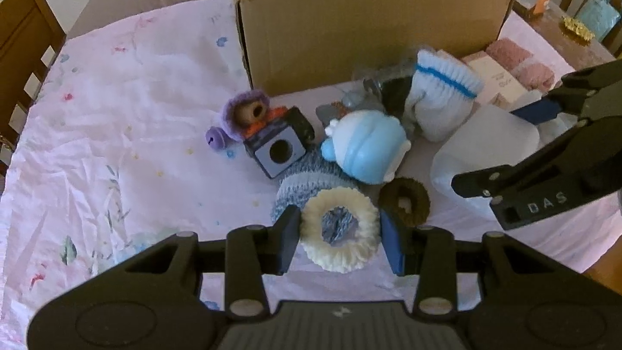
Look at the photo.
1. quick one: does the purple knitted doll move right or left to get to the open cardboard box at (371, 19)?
right
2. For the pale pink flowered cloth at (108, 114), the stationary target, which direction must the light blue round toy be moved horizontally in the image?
left
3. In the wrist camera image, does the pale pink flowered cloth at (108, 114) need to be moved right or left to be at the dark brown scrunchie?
right
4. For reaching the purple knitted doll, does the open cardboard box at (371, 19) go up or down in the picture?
down
